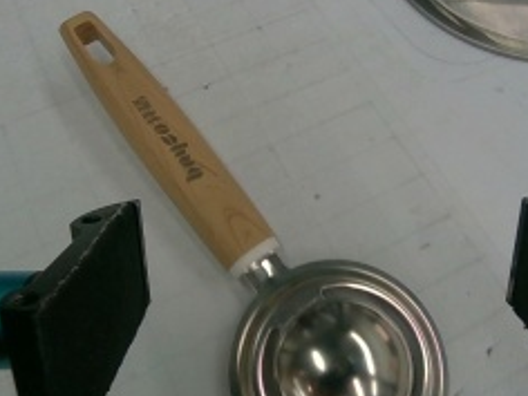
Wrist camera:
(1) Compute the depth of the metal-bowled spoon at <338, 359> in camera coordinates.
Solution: around 15.8 cm
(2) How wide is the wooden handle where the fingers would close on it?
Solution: around 2.3 cm
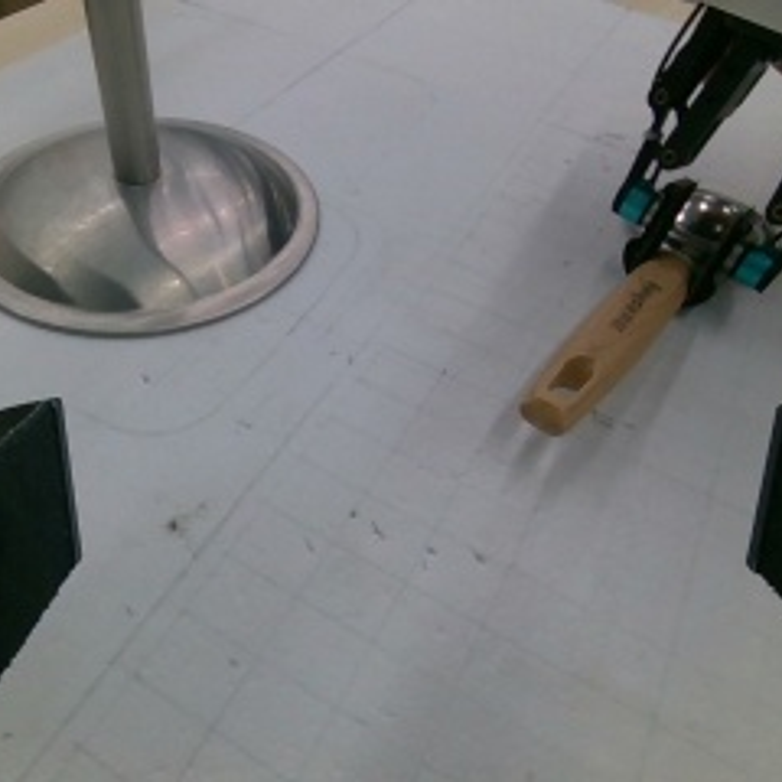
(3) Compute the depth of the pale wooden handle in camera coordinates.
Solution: around 24.1 cm
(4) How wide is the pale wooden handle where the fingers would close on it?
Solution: around 2.2 cm
